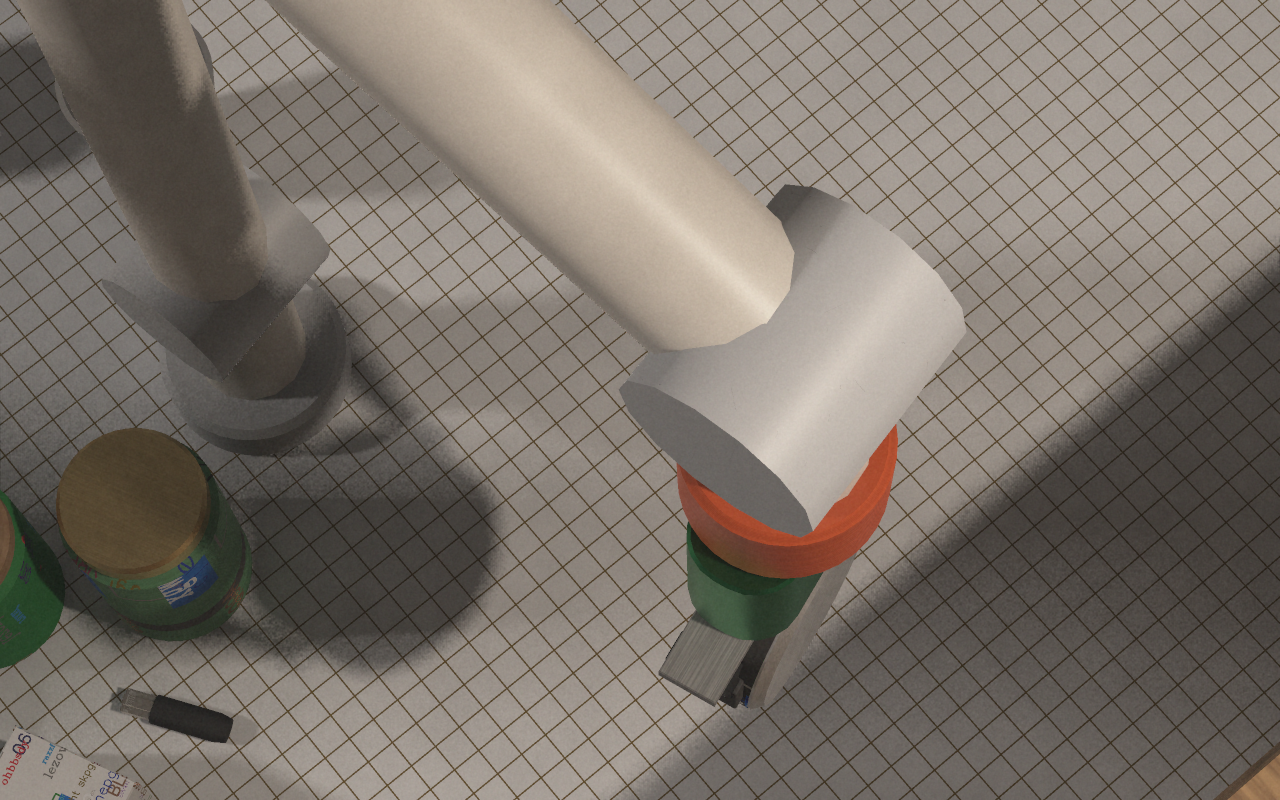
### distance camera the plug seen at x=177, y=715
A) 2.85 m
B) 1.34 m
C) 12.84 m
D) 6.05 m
B

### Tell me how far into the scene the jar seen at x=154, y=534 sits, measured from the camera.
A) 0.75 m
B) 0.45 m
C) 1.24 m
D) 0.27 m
C

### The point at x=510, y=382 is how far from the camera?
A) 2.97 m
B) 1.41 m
B

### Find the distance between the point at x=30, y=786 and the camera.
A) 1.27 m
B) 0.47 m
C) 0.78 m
A

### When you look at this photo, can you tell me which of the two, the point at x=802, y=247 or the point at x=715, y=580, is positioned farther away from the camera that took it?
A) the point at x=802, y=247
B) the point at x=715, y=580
B

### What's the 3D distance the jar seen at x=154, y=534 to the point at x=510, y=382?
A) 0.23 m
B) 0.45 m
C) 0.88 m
A

